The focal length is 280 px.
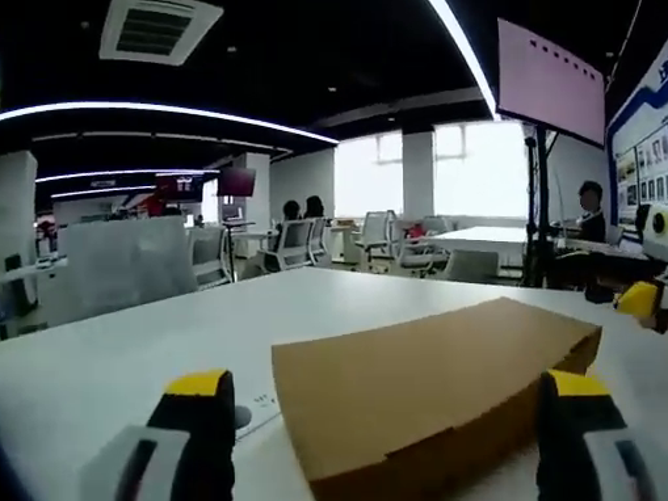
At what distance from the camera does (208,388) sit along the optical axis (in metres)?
0.087

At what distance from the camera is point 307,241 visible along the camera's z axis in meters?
3.236

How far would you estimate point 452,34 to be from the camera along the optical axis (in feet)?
5.476

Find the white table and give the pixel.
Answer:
[99, 357]

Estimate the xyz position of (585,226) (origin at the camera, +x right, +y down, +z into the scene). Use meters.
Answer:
(2.075, -0.222, 1.589)

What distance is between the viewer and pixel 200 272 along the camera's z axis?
2142 mm

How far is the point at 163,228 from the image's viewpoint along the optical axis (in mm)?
762

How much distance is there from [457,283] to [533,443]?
60.7cm

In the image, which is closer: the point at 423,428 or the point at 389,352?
the point at 423,428

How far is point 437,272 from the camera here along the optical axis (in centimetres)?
254.2

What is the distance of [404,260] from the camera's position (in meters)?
2.584

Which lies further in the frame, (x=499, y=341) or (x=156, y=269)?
(x=156, y=269)

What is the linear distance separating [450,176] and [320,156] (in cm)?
268.3

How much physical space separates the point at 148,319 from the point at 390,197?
5155 millimetres

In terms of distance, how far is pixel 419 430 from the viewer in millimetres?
118

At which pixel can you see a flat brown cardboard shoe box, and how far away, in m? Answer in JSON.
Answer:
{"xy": [432, 390], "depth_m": 0.153}

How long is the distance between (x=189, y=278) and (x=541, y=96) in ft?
4.104

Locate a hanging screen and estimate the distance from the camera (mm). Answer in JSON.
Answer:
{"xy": [551, 80], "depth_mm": 563}

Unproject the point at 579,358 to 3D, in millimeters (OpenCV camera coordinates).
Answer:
(209, 97, 155)

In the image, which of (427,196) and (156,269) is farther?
(427,196)
